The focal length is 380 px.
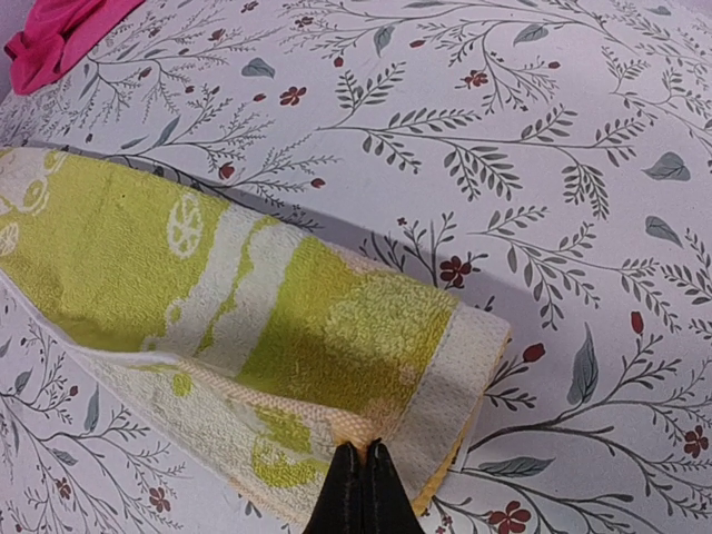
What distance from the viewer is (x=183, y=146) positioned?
8.61 inches

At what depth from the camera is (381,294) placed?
5.69 inches

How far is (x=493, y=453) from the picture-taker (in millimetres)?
128

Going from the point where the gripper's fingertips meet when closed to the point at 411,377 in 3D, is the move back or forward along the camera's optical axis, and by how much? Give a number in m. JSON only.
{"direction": "forward", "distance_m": 0.039}

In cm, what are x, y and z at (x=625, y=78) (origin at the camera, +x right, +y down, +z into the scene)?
(16.0, -11.1, 16.8)

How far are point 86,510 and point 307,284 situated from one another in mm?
197

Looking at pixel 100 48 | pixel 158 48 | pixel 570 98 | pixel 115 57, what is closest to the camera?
pixel 570 98

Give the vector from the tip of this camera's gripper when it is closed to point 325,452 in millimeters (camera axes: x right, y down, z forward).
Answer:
(-13, 15, 31)

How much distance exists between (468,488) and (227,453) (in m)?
0.101

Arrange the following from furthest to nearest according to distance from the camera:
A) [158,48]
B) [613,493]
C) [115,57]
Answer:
[115,57] > [158,48] > [613,493]

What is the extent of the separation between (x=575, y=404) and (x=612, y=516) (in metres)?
0.054

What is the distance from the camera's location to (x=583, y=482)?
11.5 centimetres

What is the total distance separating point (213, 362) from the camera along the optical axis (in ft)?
0.520

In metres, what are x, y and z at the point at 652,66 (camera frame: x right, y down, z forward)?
(0.187, -0.126, 0.167)

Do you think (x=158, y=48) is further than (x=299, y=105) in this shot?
Yes

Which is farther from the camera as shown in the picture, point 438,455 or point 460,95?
point 460,95

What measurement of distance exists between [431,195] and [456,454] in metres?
0.112

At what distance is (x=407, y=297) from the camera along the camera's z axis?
141mm

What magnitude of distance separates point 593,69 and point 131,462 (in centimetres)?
34.0

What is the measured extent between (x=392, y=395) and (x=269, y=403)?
45 millimetres

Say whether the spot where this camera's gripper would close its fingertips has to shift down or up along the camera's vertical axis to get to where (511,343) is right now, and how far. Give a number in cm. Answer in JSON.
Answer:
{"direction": "up", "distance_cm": 2.1}

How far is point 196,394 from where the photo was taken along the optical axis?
15.2 centimetres

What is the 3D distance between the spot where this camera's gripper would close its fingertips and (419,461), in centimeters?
4.3

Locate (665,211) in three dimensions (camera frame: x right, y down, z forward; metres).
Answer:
(0.149, -0.025, 0.141)

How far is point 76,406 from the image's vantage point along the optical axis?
17.5 centimetres

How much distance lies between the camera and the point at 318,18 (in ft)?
0.774
